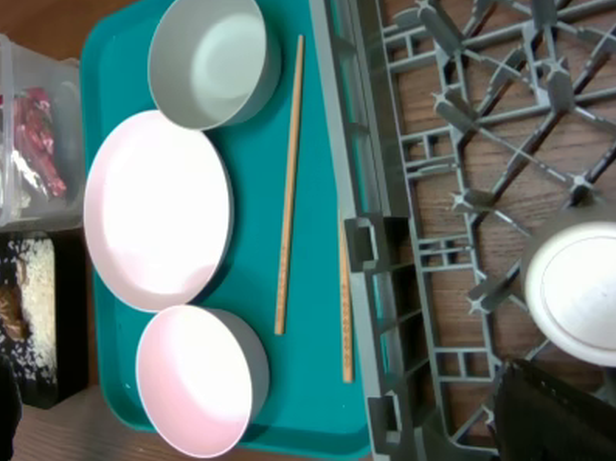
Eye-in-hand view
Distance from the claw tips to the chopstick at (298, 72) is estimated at 338 mm.
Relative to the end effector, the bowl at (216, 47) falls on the left.
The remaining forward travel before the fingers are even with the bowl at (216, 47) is 387 mm.
